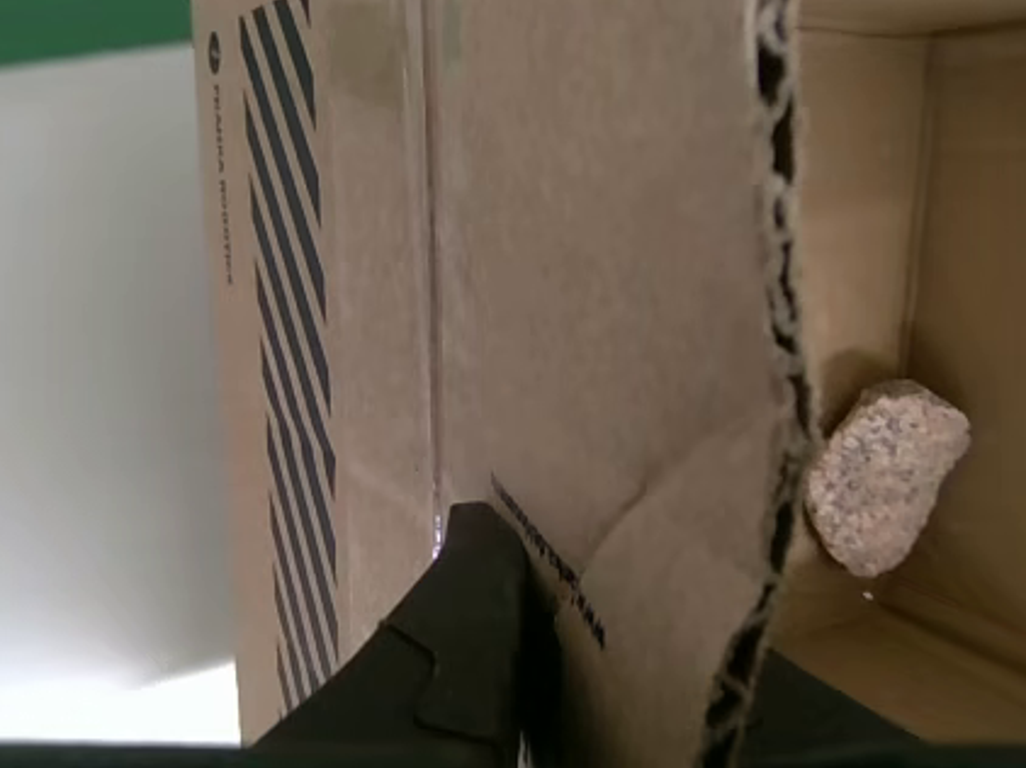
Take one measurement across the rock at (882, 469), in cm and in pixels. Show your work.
Physical span ~ 6.2 cm
Edges: (834, 554), (928, 392)
Span in the image = sqrt((928 - 834)**2 + (554 - 392)**2) = 187 px
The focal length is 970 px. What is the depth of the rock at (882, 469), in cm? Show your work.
Depth = focal length * physical span / span in the image = 970 * 6.2 / 187 = 32.2 cm
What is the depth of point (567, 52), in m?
0.079
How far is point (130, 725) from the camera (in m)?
0.236
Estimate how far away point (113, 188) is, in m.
0.208
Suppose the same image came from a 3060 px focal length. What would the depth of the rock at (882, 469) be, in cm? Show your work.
Depth = focal length * physical span / span in the image = 3060 * 6.2 / 187 = 101.5 cm
